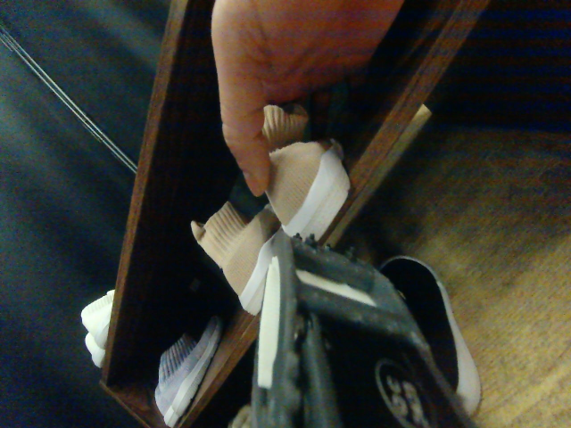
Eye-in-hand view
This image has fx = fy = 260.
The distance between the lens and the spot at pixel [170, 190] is 0.246 meters.
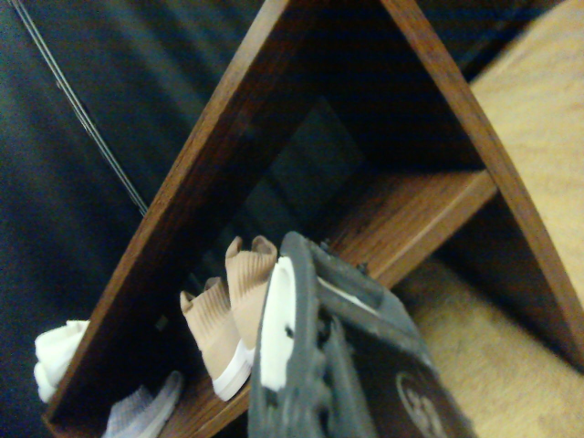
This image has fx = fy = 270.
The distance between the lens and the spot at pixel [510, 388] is 0.186 meters.
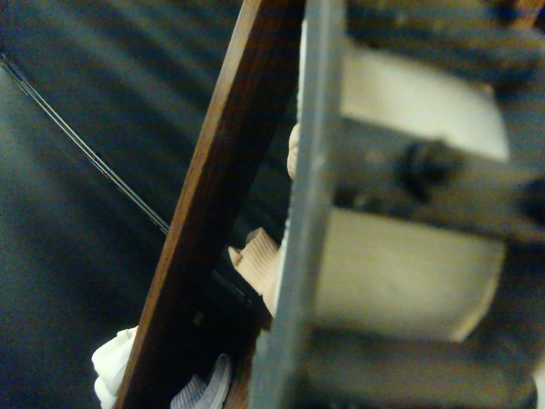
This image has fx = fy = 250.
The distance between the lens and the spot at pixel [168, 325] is 0.283 meters.
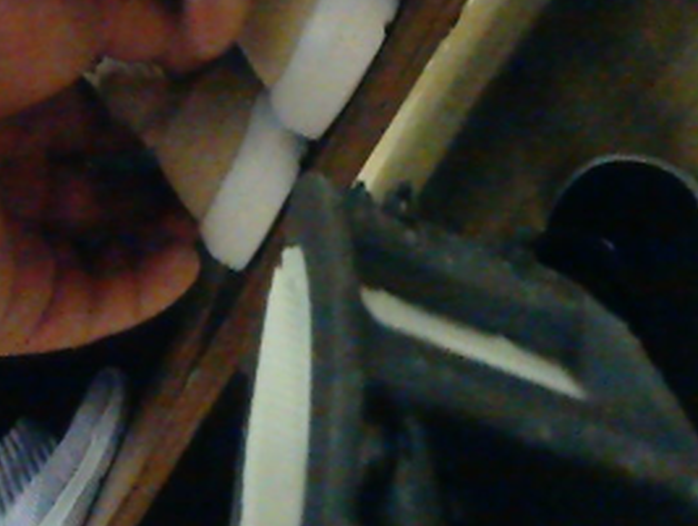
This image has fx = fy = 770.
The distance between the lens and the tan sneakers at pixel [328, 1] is 0.161 meters.
